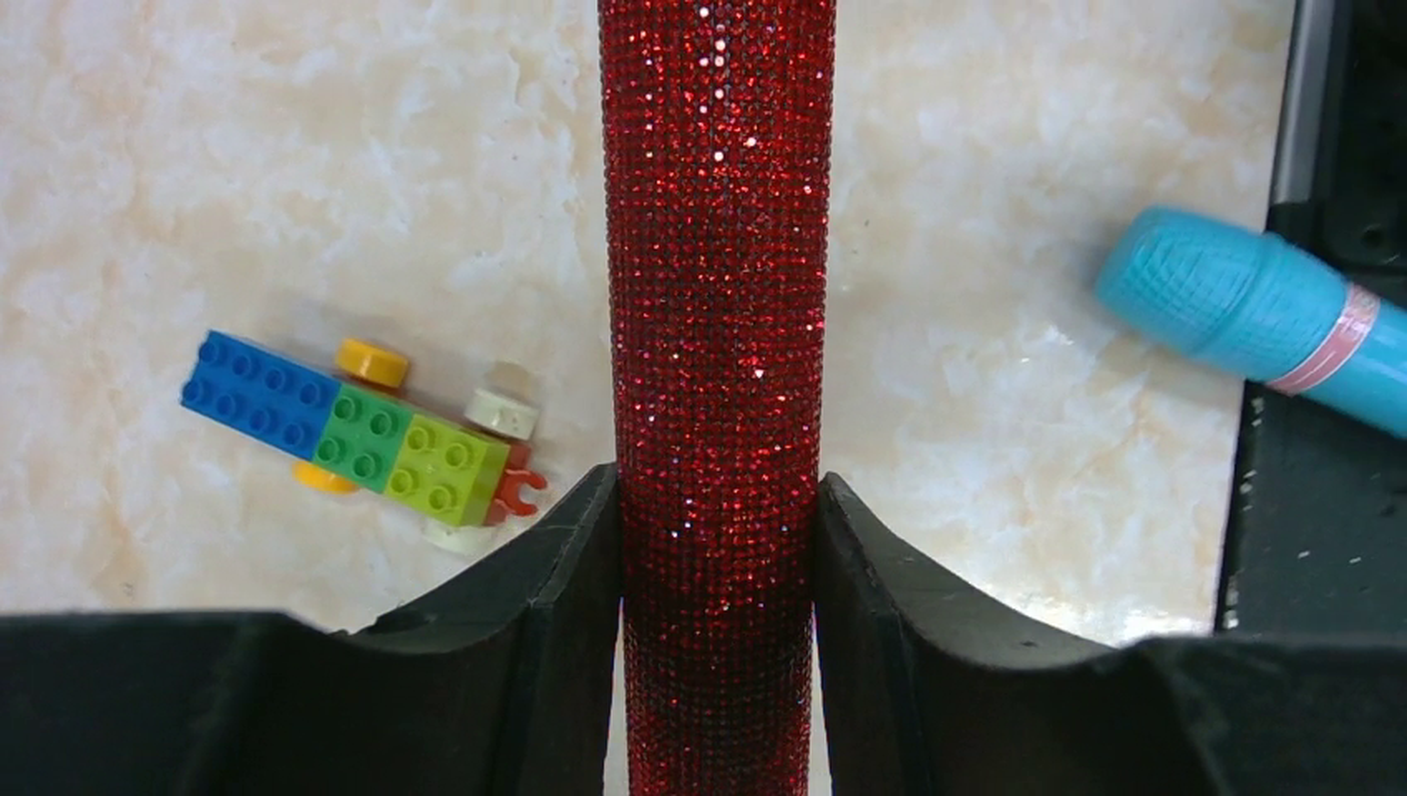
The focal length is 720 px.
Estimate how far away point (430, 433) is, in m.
0.253
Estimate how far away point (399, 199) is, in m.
0.323
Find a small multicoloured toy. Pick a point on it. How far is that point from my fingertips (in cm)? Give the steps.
Where the fingertips would meet: at (715, 491), depth ≈ 14.9 cm
Small multicoloured toy: at (364, 440), depth ≈ 25.9 cm
Forward = object depth - fingertip depth = 25.9 - 14.9 = 11.0 cm
Right of the fingertips ≈ -12.7 cm
Down from the fingertips ≈ -0.4 cm
Total distance = sqrt(forward^2 + right^2 + down^2) = sqrt(11.0^2 + (-12.7)^2 + (-0.4)^2) = 16.8 cm
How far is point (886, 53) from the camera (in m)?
0.292
